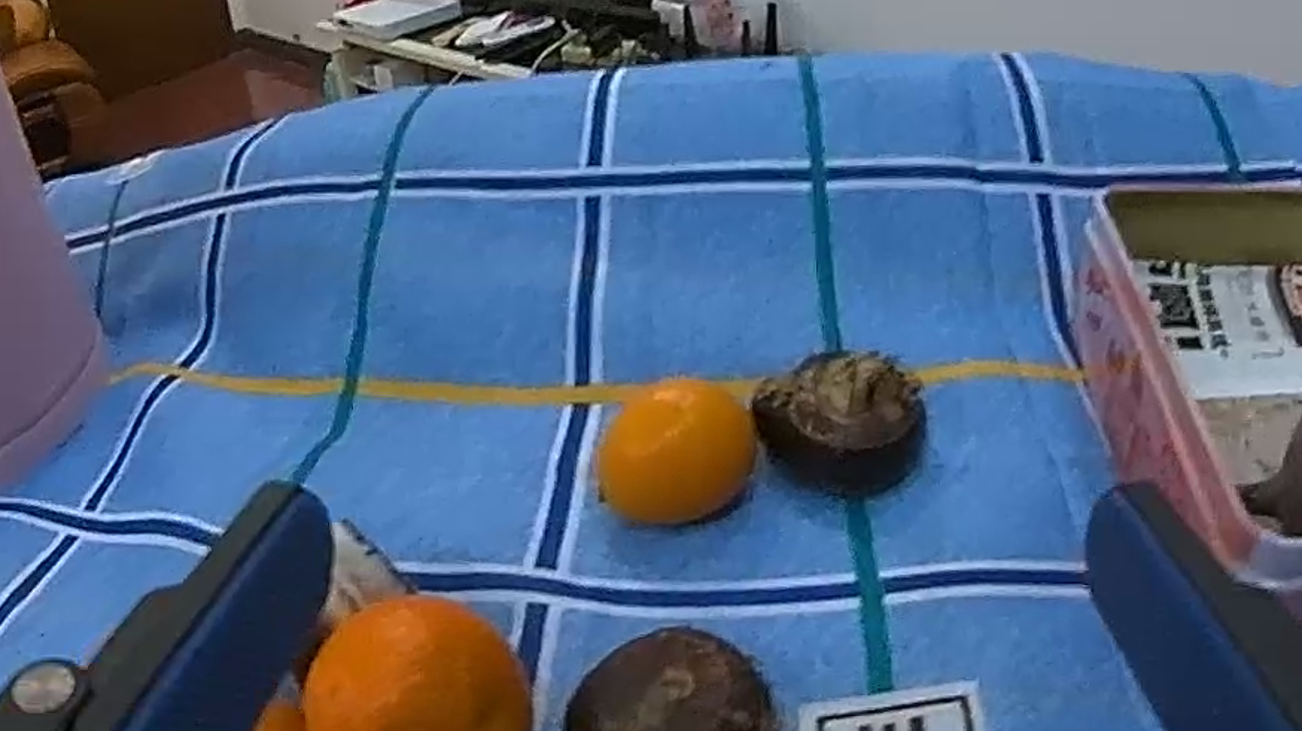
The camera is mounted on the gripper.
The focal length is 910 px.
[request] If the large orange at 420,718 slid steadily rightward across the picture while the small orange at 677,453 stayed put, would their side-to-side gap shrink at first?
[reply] Yes
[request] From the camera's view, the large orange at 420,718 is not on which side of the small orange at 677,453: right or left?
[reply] Right
